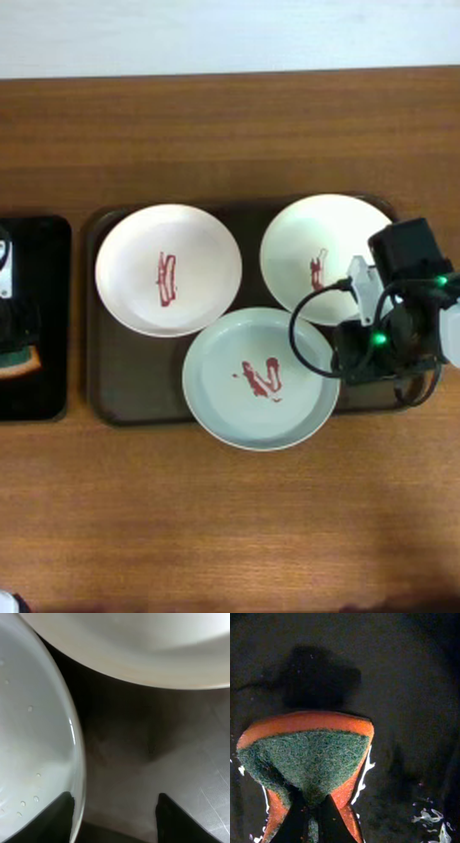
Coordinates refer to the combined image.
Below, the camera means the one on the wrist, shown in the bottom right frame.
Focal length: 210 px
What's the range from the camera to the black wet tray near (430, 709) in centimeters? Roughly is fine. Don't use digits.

eleven centimetres

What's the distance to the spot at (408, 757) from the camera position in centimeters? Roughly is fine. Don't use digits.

eleven centimetres

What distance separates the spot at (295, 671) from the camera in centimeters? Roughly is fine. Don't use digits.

ten centimetres

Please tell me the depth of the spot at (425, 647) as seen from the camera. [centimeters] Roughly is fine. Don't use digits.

eleven centimetres

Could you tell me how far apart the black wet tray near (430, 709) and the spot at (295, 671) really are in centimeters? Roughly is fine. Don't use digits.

seven centimetres

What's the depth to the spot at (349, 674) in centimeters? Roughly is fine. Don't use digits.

ten centimetres

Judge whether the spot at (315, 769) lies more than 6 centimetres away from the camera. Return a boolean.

true

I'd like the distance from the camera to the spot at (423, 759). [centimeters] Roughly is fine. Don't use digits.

twelve centimetres

